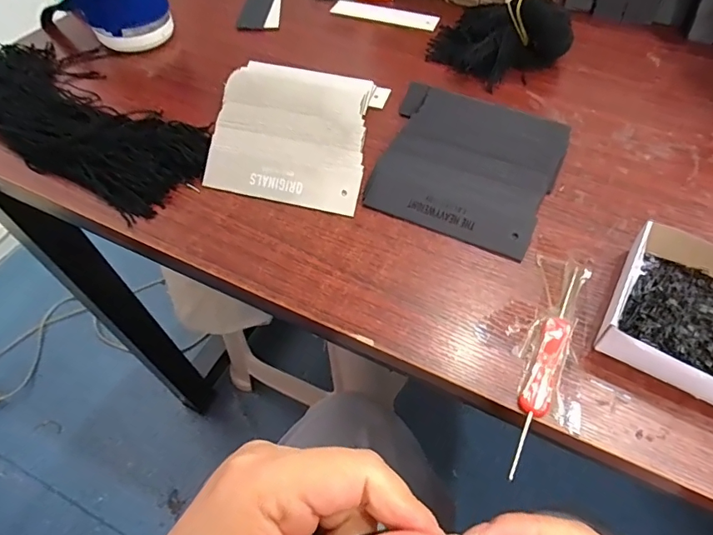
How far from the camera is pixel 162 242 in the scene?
352mm

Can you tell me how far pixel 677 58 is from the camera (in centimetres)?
47.1

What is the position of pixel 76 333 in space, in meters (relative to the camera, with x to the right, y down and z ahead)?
(-0.666, 0.159, 1.161)

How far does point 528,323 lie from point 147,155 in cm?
31.2

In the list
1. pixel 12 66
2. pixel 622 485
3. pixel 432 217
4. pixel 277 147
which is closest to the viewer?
pixel 432 217

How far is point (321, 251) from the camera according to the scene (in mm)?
338

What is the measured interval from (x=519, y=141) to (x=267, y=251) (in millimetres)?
212

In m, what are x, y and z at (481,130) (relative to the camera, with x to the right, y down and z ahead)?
(0.101, -0.110, 0.370)

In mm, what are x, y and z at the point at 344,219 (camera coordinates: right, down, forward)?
(-9, -36, 356)

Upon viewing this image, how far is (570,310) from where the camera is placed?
297mm

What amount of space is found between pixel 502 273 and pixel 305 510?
0.221m

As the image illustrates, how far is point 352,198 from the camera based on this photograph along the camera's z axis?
35.9 centimetres

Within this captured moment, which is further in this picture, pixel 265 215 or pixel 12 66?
pixel 12 66

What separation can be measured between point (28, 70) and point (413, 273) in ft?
1.394

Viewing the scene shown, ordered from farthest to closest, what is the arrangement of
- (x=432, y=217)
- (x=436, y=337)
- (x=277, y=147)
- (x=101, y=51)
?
(x=101, y=51) > (x=277, y=147) > (x=432, y=217) > (x=436, y=337)

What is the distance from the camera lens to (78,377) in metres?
1.106

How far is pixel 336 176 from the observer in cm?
36.1

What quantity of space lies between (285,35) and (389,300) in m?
0.391

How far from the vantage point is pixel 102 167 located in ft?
1.250

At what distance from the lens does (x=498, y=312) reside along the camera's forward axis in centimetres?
29.9

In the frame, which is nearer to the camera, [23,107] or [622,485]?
[23,107]

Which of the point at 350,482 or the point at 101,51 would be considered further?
the point at 101,51

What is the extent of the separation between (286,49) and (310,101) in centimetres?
16.9
